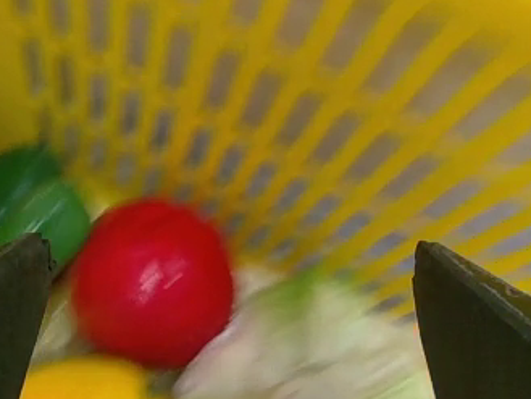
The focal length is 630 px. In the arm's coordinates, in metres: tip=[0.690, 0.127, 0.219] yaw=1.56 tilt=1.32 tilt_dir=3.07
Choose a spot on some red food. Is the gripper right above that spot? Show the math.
Red food: pixel (152, 275)
Where the gripper would land: (167, 340)
Offset right in the picture ≈ -0.009 m
Offset up in the picture ≈ 0.023 m
Picture right, in the arm's axes = (cos(yaw), sin(yaw)) = (cos(1.56), sin(1.56)) = (0.011, 1.000)
Picture up, in the arm's axes = (-sin(yaw), cos(yaw)) = (-1.000, 0.011)
Move = offset right × picture right + offset up × picture up = -0.009 × (0.011, 1.000) + 0.023 × (-1.000, 0.011) = (-0.023, -0.009) m
Goal = tip + move = (0.690, 0.127) + (-0.023, -0.009) = (0.667, 0.118) m
Length of the move = √((-0.023)² + (-0.009)²) = 0.025 m
Lined up (within 0.02 m)? 0.025 ≥ 0.02, so no
